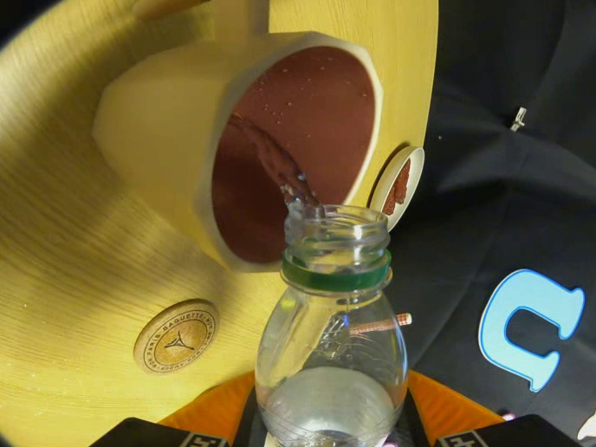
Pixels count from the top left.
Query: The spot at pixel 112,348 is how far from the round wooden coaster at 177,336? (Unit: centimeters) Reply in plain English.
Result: Roughly 6.7 centimetres in a straight line.
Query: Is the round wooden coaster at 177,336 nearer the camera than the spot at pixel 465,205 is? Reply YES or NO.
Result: YES
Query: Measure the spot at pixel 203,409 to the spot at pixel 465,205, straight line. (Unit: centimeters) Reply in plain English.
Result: Approximately 80.8 centimetres.
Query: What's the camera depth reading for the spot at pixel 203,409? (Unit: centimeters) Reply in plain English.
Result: The camera is 8.6 centimetres from the spot at pixel 203,409.
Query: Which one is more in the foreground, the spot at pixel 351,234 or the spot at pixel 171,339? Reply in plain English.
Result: That's the spot at pixel 351,234.
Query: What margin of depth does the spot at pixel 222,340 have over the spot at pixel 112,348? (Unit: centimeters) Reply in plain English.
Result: Close to 13.3 centimetres.
